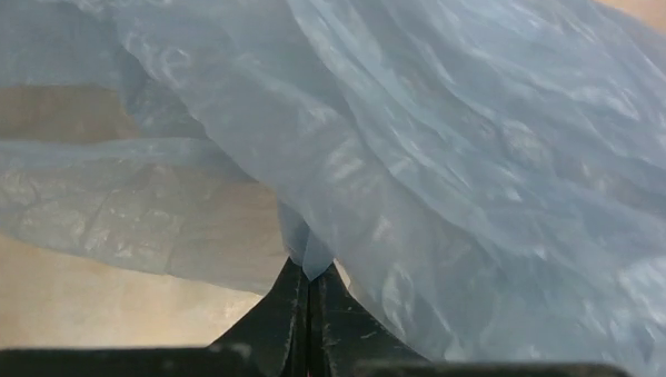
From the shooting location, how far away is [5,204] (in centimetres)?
14.3

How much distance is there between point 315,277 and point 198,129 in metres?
0.07

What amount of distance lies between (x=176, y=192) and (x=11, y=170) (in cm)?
5.0

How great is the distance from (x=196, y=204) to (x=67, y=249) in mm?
45

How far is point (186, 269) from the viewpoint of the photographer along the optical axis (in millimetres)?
175

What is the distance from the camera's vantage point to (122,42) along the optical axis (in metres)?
0.15

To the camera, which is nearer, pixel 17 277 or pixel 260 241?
pixel 17 277

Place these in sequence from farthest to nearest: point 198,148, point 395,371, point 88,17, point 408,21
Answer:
point 408,21 → point 198,148 → point 88,17 → point 395,371

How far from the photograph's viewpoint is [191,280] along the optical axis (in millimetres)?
177

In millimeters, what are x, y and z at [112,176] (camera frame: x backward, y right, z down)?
(-157, -74, -4)

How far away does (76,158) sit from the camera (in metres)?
0.15

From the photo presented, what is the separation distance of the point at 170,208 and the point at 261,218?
33 mm

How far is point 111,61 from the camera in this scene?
0.15m

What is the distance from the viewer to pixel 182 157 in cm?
16.5

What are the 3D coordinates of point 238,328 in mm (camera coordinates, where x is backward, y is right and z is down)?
(-90, -18, 27)

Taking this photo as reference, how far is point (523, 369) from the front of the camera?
34 mm

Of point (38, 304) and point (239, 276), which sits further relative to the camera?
point (239, 276)

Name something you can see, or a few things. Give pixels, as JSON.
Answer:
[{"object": "film", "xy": [477, 126]}]
